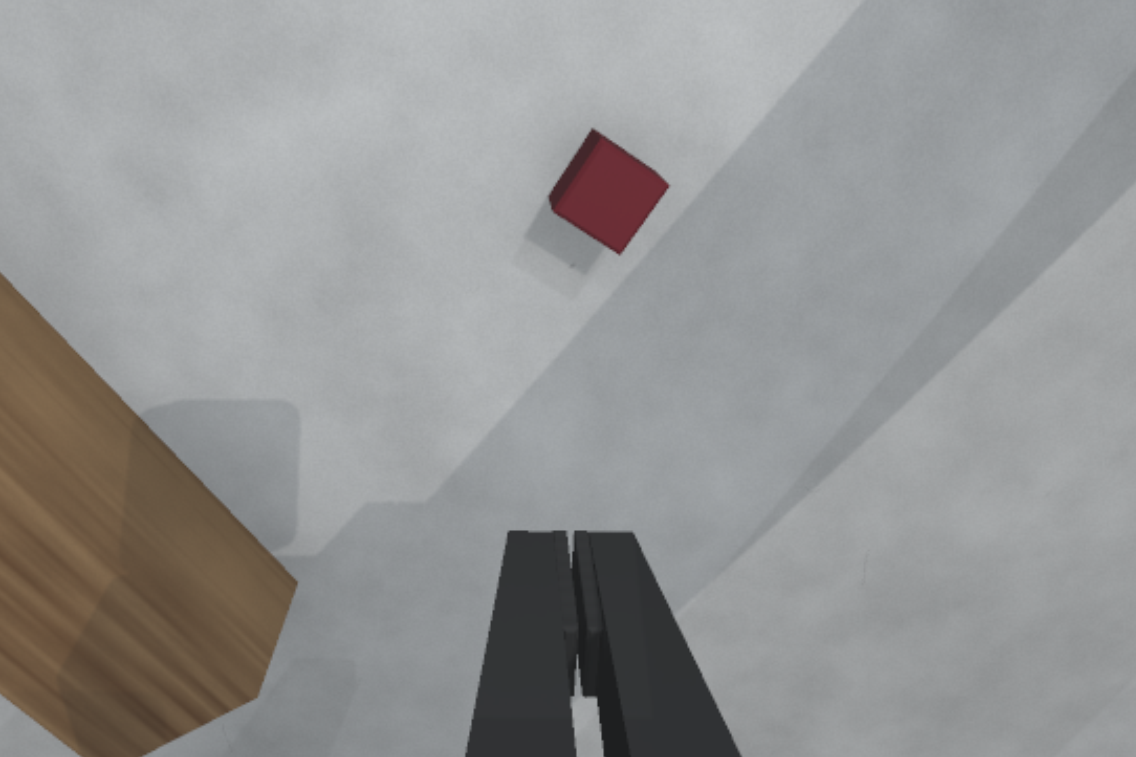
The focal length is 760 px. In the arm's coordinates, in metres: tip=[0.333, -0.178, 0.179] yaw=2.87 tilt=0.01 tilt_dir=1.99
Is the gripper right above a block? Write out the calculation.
Block: pixel (606, 191)
Where the gripper would land: (534, 292)
Gap right in the image ≈ 0.017 m
Gap up in the image ≈ 0.034 m
Image right, in the arm's axes = (cos(yaw), sin(yaw)) = (cos(2.87), sin(2.87)) = (-0.963, 0.268)
Image up, in the arm's axes = (-sin(yaw), cos(yaw)) = (-0.268, -0.963)
Move = gap right · image right + gap up · image up = 0.017 · (-0.963, 0.268) + 0.034 · (-0.268, -0.963) = (-0.025, -0.028) m
Target = tip + move = (0.333, -0.178) + (-0.025, -0.028) = (0.308, -0.206) m
Length of the move = √((-0.025)² + (-0.028)²) = 0.038 m
Lined up (within 0.02 m)? 0.038 ≥ 0.02, so no
